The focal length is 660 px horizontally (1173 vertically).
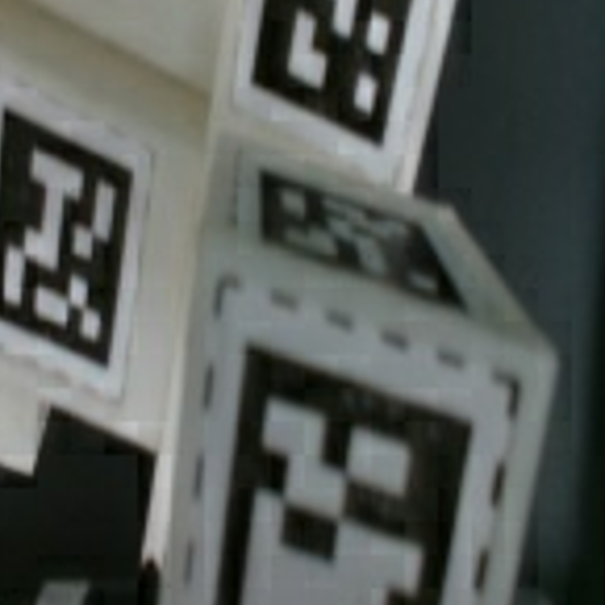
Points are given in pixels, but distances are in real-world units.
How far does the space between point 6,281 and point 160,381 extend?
2.6 centimetres

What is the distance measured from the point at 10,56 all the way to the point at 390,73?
56mm

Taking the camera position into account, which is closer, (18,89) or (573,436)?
(18,89)

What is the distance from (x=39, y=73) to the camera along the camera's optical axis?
0.095m

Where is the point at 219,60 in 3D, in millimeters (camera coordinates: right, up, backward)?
(-13, 21, -98)

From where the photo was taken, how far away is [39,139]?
9.7cm

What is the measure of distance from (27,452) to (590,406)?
17.6cm

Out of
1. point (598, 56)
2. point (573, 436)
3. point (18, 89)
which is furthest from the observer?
point (573, 436)

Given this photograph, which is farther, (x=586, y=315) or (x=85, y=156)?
(x=586, y=315)

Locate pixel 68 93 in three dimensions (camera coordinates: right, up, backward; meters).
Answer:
(-0.035, 0.018, -0.096)

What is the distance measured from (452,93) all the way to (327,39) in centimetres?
10.6

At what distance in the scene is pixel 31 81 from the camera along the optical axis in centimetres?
9.5

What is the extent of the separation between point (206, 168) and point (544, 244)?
0.447 ft

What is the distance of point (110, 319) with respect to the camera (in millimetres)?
104

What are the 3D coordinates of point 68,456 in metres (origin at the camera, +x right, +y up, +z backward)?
(-0.079, -0.030, -0.218)

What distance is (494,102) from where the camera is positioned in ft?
0.640

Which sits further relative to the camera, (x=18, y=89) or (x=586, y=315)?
(x=586, y=315)

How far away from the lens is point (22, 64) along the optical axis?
0.312ft

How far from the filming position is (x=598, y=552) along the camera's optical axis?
23.0cm

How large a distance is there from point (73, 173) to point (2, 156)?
0.011 meters

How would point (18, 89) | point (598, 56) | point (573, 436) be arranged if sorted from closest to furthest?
point (18, 89) < point (598, 56) < point (573, 436)

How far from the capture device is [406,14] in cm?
9.7

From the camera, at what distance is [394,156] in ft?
0.332
